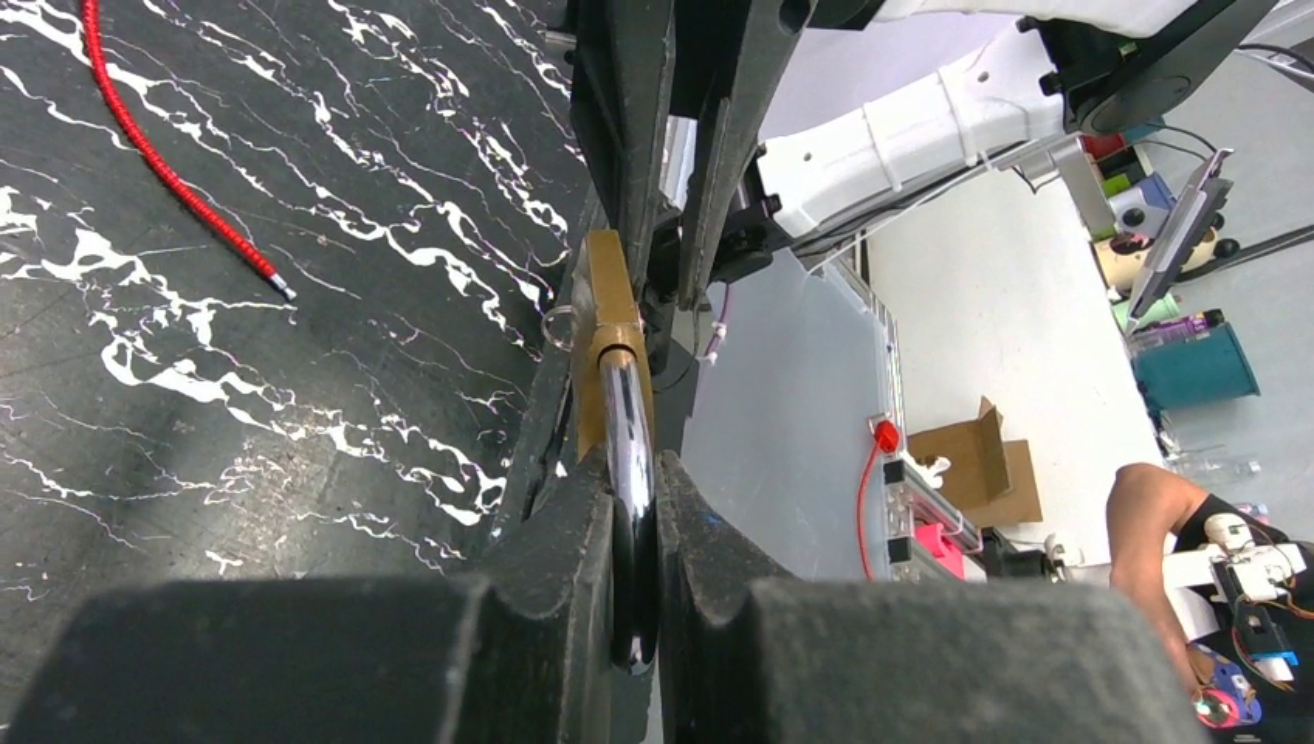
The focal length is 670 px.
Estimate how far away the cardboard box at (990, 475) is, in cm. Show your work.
Actual size: about 36.9 cm
Endpoints: (951, 425), (1025, 521)
Size in the image = sqrt((1025 - 951)^2 + (521 - 425)^2) = 121 px
Distance from the camera = focal length * actual size / size in the image = 670 * 36.9 / 121 = 204.3 cm
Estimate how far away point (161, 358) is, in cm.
30.6
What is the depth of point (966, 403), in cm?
248.5
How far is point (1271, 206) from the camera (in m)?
2.319
